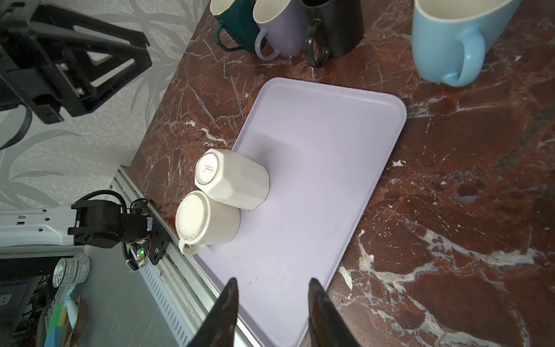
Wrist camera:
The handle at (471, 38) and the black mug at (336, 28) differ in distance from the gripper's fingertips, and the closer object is the handle.
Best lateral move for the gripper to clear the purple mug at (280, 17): left.
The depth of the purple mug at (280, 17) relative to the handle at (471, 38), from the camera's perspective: farther.
